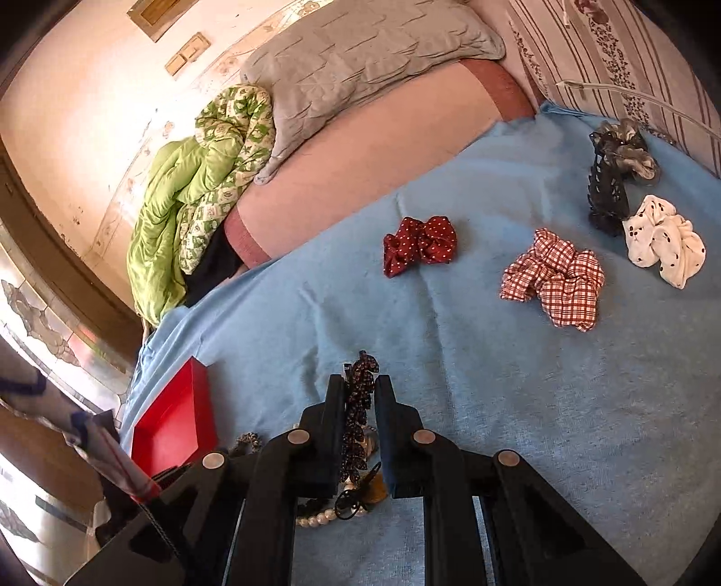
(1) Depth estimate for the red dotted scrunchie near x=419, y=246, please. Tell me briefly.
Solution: Maybe 27.9 cm.
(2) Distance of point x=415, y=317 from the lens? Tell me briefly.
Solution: 25.7 cm.
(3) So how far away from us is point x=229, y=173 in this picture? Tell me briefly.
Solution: Estimated at 55.7 cm.
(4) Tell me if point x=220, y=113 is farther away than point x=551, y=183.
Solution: Yes.
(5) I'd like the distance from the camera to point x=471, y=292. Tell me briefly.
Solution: Depth: 23.5 cm.
